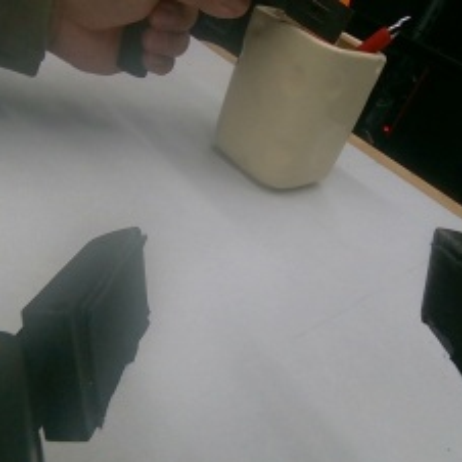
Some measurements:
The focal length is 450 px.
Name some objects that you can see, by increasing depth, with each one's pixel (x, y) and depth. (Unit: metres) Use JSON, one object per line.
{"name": "cream ceramic cup", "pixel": [293, 101], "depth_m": 0.288}
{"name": "red pen", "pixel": [379, 39], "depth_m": 0.309}

